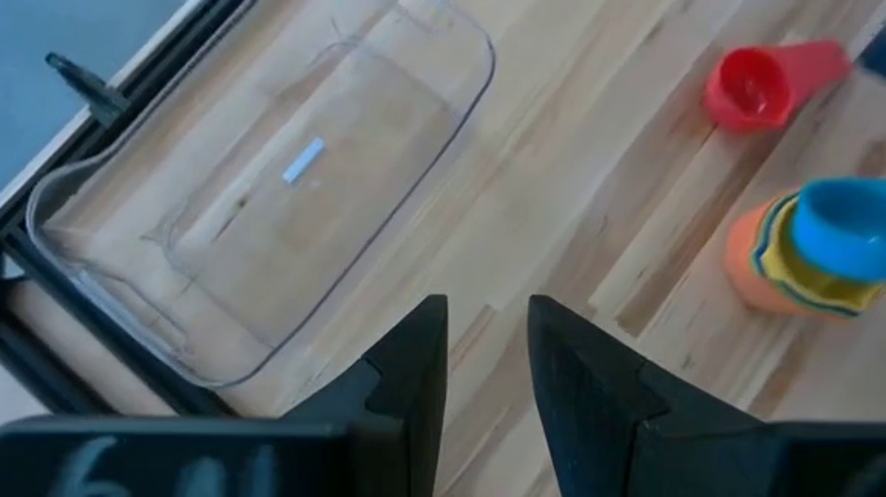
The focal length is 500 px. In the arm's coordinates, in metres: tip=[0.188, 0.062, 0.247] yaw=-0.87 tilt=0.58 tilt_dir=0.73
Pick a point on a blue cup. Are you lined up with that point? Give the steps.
Blue cup: pixel (862, 215)
Spot straight below the gripper: (472, 341)
Error right in the image ≈ 0.225 m
Error up in the image ≈ 0.068 m
Image right, in the arm's axes = (cos(yaw), sin(yaw)) = (cos(-0.87), sin(-0.87)) = (0.645, -0.764)
Image up, in the arm's axes = (-sin(yaw), cos(yaw)) = (0.764, 0.645)
Move = error right × image right + error up × image up = 0.225 × (0.645, -0.764) + 0.068 × (0.764, 0.645) = (0.197, -0.128) m
Goal = tip + move = (0.188, 0.062) + (0.197, -0.128) = (0.385, -0.066) m
Length of the move = √(0.197² + (-0.128)²) = 0.235 m
Lined up (within 0.02 m)? 0.235 ≥ 0.02, so no
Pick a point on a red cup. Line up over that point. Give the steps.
Red cup: pixel (764, 79)
Spot straight below the gripper: (472, 341)
Error right in the image ≈ 0.226 m
Error up in the image ≈ 0.193 m
Image right, in the arm's axes = (cos(yaw), sin(yaw)) = (cos(-0.87), sin(-0.87)) = (0.645, -0.764)
Image up, in the arm's axes = (-sin(yaw), cos(yaw)) = (0.764, 0.645)
Move = error right × image right + error up × image up = 0.226 × (0.645, -0.764) + 0.193 × (0.764, 0.645) = (0.293, -0.048) m
Goal = tip + move = (0.188, 0.062) + (0.293, -0.048) = (0.481, 0.014) m
Length of the move = √(0.293² + (-0.048)²) = 0.297 m
Lined up before moving (within 0.02 m)? 0.297 ≥ 0.02, so no
